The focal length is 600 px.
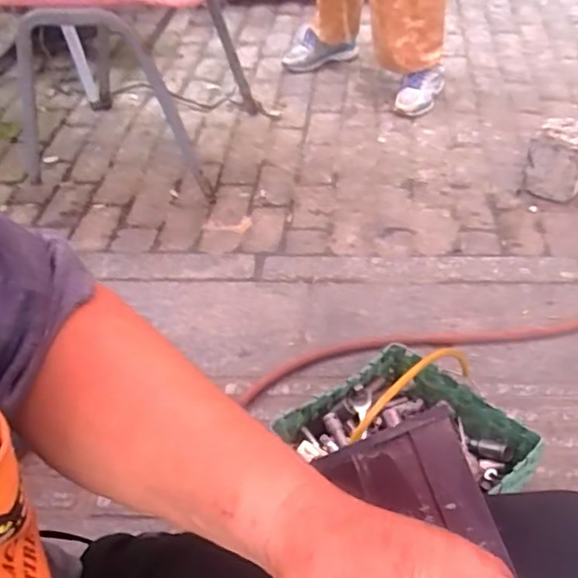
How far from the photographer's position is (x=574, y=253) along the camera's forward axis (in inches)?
54.26

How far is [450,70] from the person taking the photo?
2284 millimetres

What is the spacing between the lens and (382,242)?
147.0 centimetres

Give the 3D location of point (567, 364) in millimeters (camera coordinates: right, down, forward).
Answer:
(531, 143, 1068)

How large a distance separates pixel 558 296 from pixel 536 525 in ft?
3.429

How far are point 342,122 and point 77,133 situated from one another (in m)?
0.781

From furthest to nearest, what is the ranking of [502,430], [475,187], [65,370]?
[475,187]
[502,430]
[65,370]

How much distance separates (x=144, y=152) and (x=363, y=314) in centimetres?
94.6

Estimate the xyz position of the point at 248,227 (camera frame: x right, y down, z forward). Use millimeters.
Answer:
(-85, -129, 1554)

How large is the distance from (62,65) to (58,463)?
225.1 cm

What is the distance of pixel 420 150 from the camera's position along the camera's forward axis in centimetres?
179.8

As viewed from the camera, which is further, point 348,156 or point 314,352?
point 348,156

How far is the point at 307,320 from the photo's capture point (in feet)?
4.039

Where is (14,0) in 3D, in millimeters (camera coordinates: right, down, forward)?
(-546, -562, 1497)

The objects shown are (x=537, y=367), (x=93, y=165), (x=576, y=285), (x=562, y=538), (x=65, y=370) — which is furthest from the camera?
(x=93, y=165)

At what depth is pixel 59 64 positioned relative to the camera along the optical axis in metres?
2.379

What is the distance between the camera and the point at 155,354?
1.159ft

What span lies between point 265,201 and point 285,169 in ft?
0.572

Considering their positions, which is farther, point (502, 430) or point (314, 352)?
point (314, 352)

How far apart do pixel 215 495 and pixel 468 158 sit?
167.4 centimetres

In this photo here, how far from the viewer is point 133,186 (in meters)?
1.763

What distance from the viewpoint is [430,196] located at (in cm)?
160.7

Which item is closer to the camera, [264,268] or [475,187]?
[264,268]
